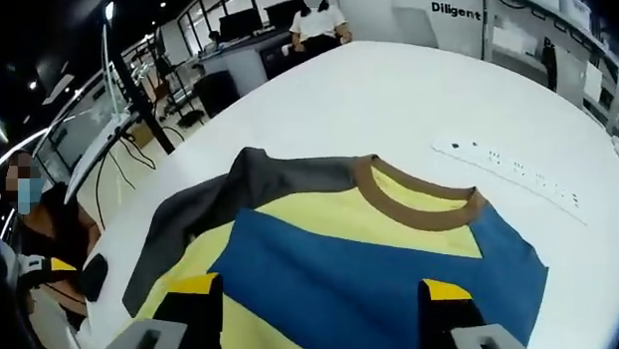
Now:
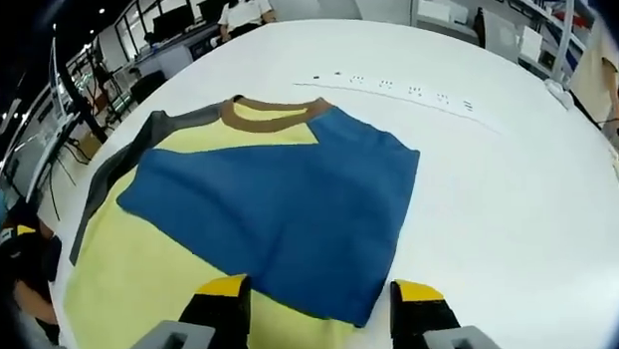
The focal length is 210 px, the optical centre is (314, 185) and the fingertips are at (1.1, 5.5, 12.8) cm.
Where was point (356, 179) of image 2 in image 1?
[509, 305]
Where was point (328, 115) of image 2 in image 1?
[486, 215]
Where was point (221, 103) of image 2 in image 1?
[349, 160]
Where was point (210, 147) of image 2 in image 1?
[354, 236]
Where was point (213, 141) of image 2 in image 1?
[356, 227]
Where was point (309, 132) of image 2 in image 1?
[473, 239]
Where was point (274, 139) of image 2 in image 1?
[436, 243]
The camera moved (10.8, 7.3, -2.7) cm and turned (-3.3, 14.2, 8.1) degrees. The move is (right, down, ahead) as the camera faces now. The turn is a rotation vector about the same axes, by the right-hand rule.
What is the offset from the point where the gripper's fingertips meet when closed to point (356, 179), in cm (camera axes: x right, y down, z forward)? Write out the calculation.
Match in image 1: (509, 305)
Lens distortion: too large to triangulate
Depth by eye ≈ 16.1 cm
Right of the camera = (x - centre x) · depth / focal length = (356 - 314) · 16.1 / 210 = 3.2 cm
Down from the camera = (y - centre y) · depth / focal length = (179 - 185) · 16.1 / 210 = -0.5 cm
From the fingertips = (right, down, depth) - fingertips = (3.2, -0.5, 16.1) - (1.1, 5.5, 12.8) = (2.1, -6.0, 3.3) cm
If I closed now, would that point be between the fingertips? no
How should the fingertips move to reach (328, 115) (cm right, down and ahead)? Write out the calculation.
Match in image 1: (486, 215)
Lens distortion: too large to triangulate
Depth by eye ≈ 21.4 cm
Right of the camera ≈ 1.5 cm
Down from the camera ≈ -7.4 cm
From the fingertips = (right, down, depth) - fingertips = (1.5, -7.4, 21.4) - (1.1, 5.5, 12.8) = (0.4, -12.9, 8.6) cm
If I closed now, would that point be between the fingertips? no
